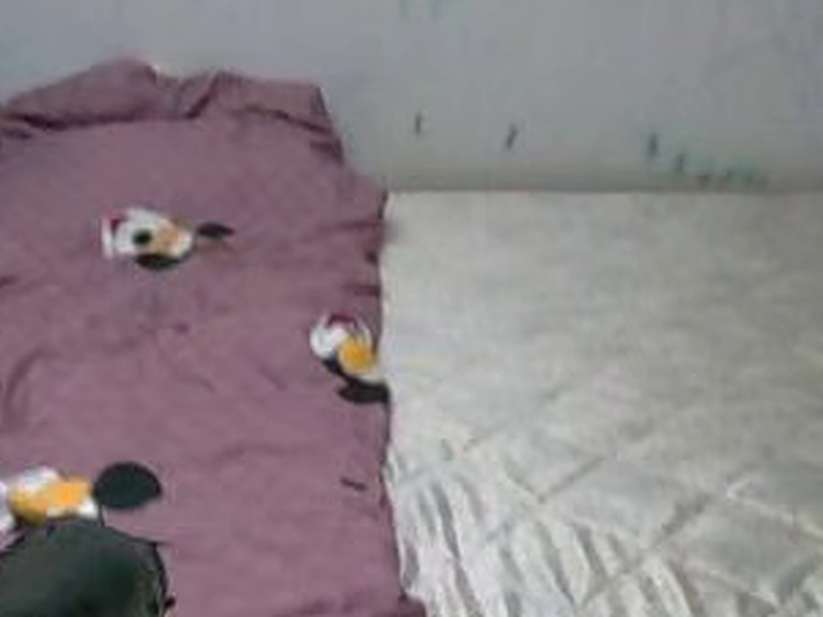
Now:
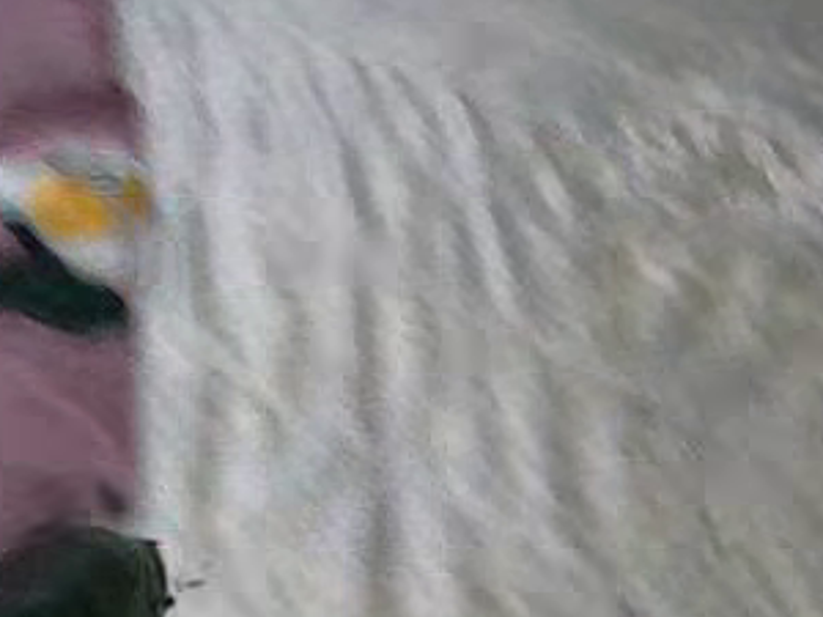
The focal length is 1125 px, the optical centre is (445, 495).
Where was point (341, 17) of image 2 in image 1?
[563, 484]
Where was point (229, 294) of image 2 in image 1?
out of view
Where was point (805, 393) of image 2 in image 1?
out of view
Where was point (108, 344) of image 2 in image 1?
out of view
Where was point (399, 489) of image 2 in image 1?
out of view
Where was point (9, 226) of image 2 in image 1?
out of view
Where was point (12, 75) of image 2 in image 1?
[336, 606]
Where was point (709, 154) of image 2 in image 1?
out of view
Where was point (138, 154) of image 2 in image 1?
out of view
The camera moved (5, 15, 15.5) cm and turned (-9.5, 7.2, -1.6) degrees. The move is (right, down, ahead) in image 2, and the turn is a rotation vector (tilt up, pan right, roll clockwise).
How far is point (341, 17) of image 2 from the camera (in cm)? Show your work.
Match in image 1: (563, 484)
Lens distortion: small
Without the rotation = (563, 484) rotated by (9.5, -7.2, 1.6) degrees = (425, 297)
Shift in y = 297 - 17 = 280 px
Pixels from centre = 297 - 495 = -198 px
Depth = (focal length × move down - pixels from centre × move ahead) / shift = (1125 × 15 - (-198) × 15.5) / 280 = (16875 - (-3069)) / 280 = 19944 / 280 = 71.2 cm
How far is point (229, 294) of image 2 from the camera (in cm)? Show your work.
Match in image 1: out of view, so can't triangulate
Depth ≈ 47.8 cm
